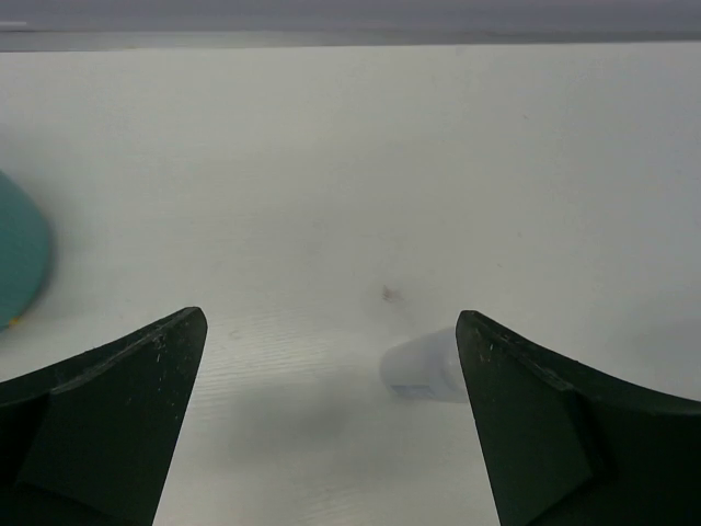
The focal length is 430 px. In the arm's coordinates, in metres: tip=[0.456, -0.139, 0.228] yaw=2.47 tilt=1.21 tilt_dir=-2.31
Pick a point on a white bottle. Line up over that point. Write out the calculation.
White bottle: at (420, 367)
Where the gripper would land: (294, 370)
Error right in the image ≈ 0.067 m
Error up in the image ≈ -0.007 m
Image right, in the arm's axes = (cos(yaw), sin(yaw)) = (cos(2.47), sin(2.47)) = (-0.783, 0.622)
Image up, in the arm's axes = (-sin(yaw), cos(yaw)) = (-0.622, -0.783)
Move = error right × image right + error up × image up = 0.067 × (-0.783, 0.622) + (-0.007) × (-0.622, -0.783) = (-0.048, 0.047) m
Target = tip + move = (0.456, -0.139) + (-0.048, 0.047) = (0.408, -0.092) m
Length of the move = √((-0.048)² + 0.047²) = 0.067 m
Lined up before the move (within 0.02 m)? 0.067 ≥ 0.02, so no
